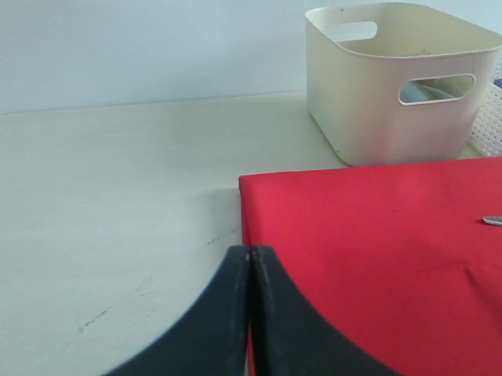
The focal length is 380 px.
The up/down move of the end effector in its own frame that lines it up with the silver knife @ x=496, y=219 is 10.4 cm down.
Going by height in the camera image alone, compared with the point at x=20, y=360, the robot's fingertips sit higher.
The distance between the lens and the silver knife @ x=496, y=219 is 37.5 cm.
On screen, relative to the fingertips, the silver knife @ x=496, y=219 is higher.
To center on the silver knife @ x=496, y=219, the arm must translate right.
